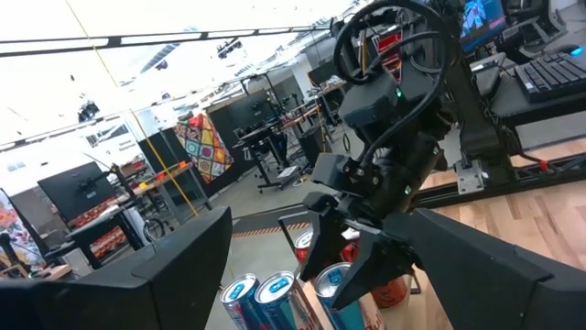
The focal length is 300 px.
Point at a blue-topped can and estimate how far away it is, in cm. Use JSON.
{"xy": [357, 316], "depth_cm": 29.1}
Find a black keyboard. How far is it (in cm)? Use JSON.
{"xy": [552, 76], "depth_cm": 84.3}
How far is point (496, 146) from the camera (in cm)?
56.9
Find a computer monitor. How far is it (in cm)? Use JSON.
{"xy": [76, 192], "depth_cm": 274.1}
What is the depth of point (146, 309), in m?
0.056
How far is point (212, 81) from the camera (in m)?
5.485
